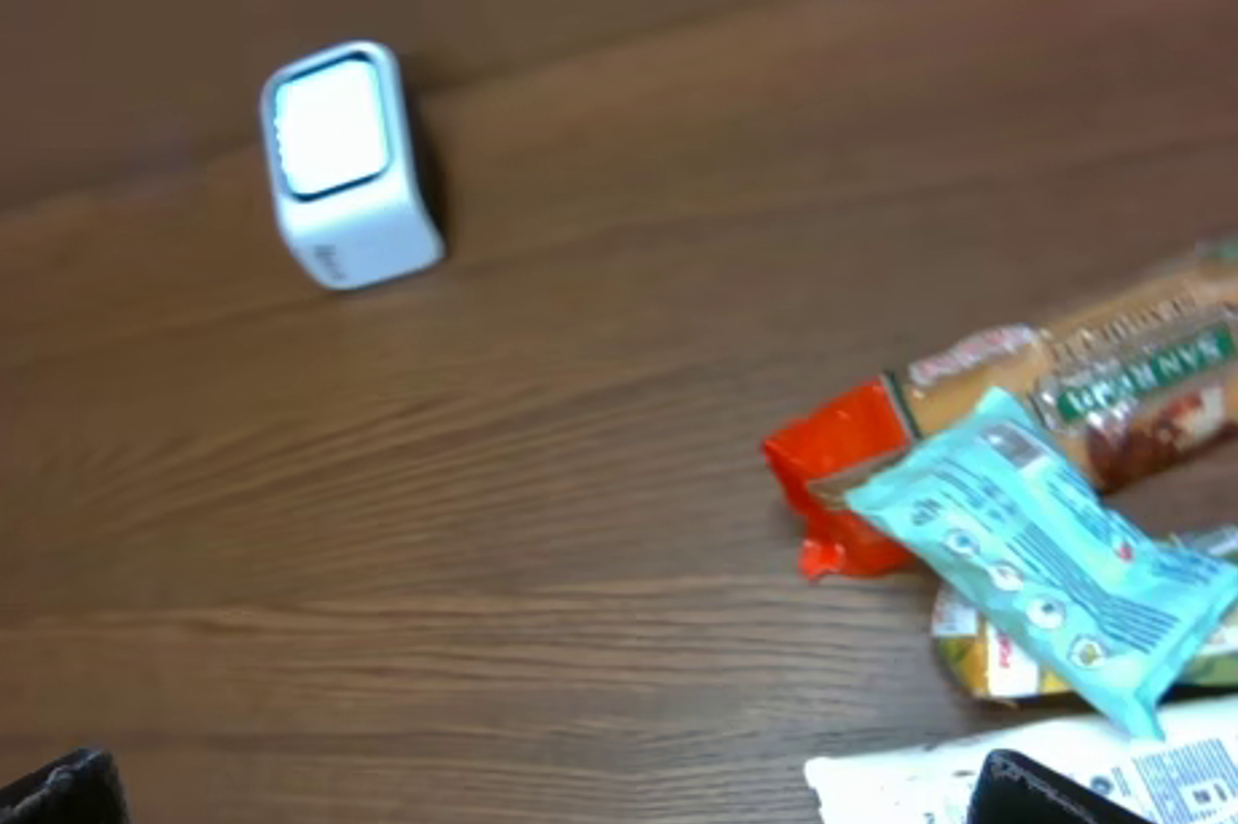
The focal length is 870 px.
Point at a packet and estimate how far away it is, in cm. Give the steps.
Pixel: (1107, 602)
Endpoints: (997, 623), (1091, 493)
Size in pixels = √((1091 − 997)² + (623 − 493)²) = 160 px
Real size ≈ 6.0 cm
Depth = focal length × real size / size in pixels = 870 × 6.0 / 160 = 32.6 cm
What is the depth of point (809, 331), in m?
0.453
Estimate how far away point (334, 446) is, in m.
0.532
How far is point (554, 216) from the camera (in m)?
0.541
